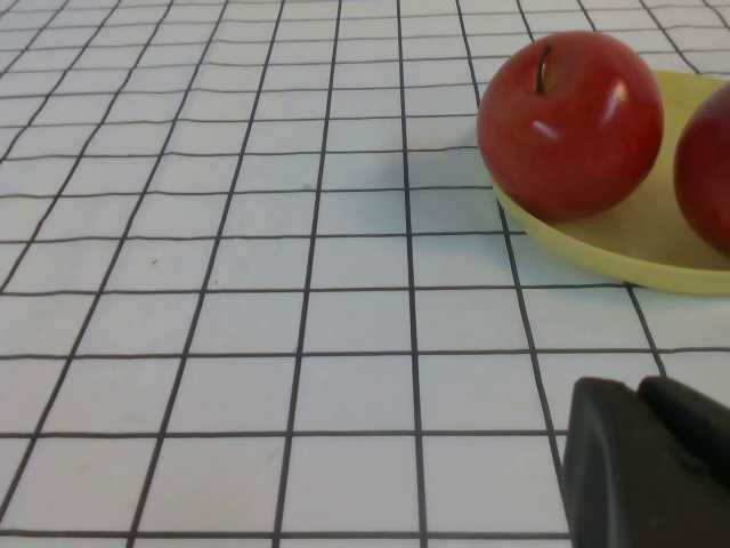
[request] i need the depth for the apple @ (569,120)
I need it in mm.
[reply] Roughly 291 millimeters from the viewpoint.
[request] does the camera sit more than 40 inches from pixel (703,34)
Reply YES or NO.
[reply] NO.
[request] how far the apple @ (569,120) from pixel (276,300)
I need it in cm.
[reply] Roughly 15.0 centimeters.
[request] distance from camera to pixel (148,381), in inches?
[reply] Around 11.2 inches.
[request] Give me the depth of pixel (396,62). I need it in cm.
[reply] The depth is 49.1 centimeters.
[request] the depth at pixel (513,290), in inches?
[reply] It's about 12.2 inches away.
